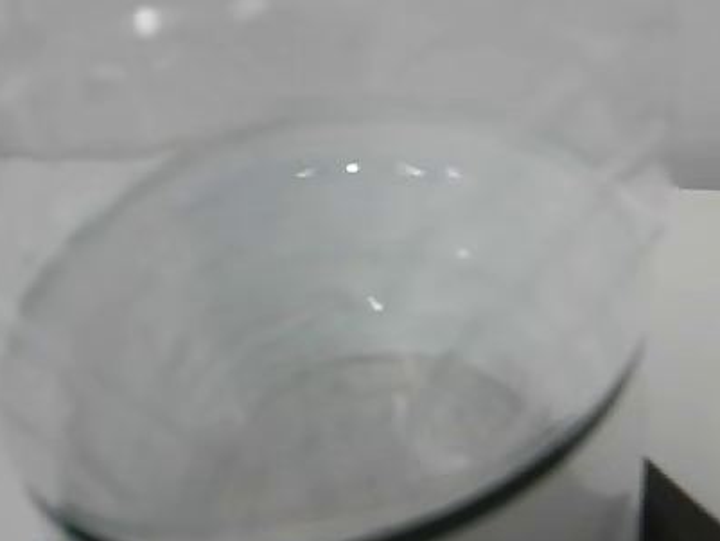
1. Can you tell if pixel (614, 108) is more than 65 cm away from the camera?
No
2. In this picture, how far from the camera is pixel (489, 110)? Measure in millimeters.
325 mm
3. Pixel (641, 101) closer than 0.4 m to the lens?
Yes
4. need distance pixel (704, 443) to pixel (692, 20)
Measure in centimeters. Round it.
15 cm
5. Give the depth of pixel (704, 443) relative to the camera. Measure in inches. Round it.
9 in
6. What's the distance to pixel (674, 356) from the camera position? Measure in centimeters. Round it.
25 cm
